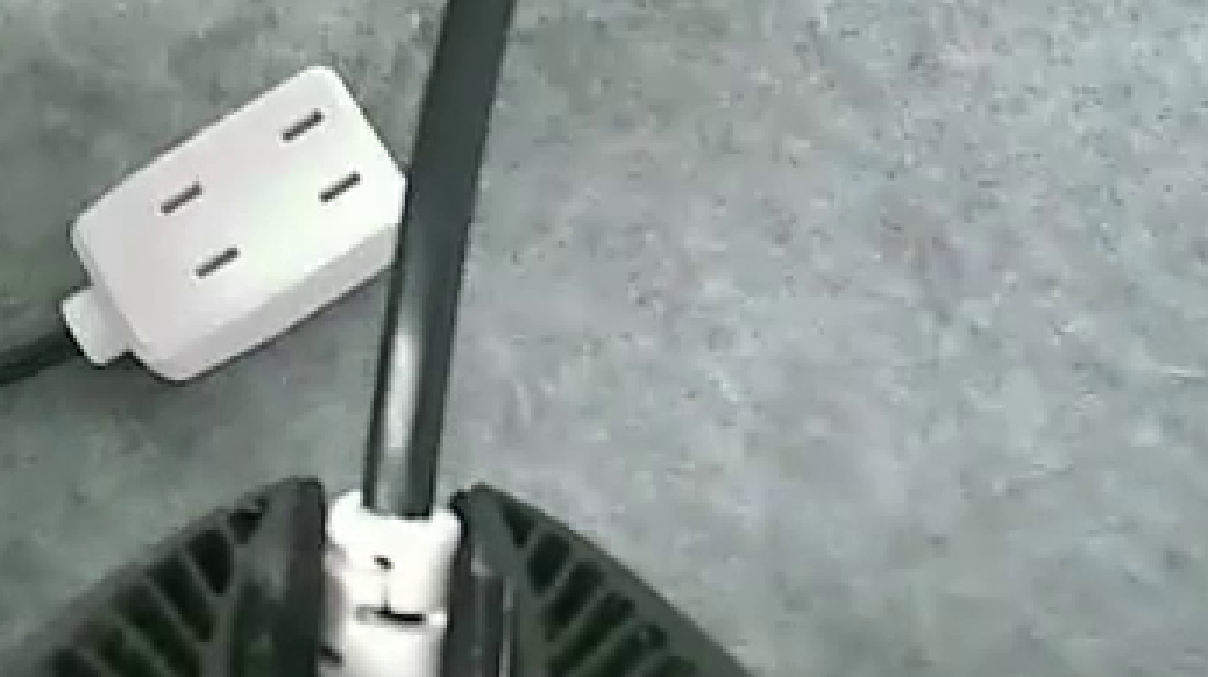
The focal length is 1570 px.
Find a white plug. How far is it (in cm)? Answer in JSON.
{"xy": [260, 218], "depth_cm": 23.9}
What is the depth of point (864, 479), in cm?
26.3
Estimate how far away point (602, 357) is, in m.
0.26
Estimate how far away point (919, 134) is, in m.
0.28
